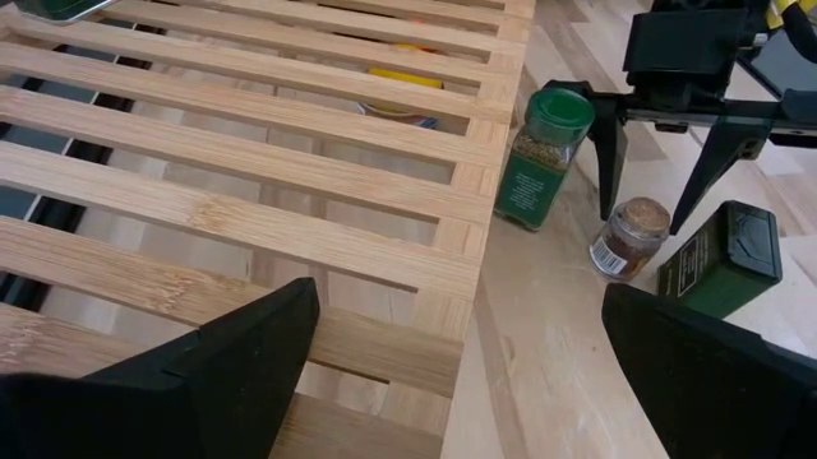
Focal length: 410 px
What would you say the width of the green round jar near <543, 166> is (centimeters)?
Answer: 4.2
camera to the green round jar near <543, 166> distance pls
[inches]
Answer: 11.4
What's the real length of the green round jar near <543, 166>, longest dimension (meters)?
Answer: 0.108
